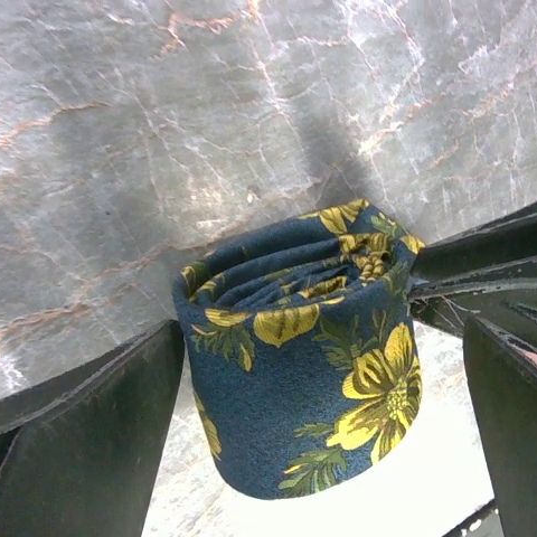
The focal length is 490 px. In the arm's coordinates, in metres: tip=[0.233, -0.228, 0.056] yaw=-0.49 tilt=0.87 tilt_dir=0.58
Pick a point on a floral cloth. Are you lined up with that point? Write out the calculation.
Floral cloth: pixel (291, 307)
Going straight down, the gripper lands at: (321, 330)
Error right in the image: about -0.018 m
Error up in the image: about 0.012 m
Image right, in the arm's axes = (cos(yaw), sin(yaw)) = (cos(-0.49), sin(-0.49)) = (0.882, -0.471)
Image up, in the arm's axes = (-sin(yaw), cos(yaw)) = (0.471, 0.882)
Move = error right * image right + error up * image up = -0.018 * (0.882, -0.471) + 0.012 * (0.471, 0.882) = (-0.010, 0.019) m
New position = tip + move = (0.233, -0.228) + (-0.010, 0.019) = (0.223, -0.209) m
Length of the move = sqrt((-0.010)^2 + 0.019^2) = 0.021 m
Lined up (within 0.02 m)? 0.021 >= 0.02, so no
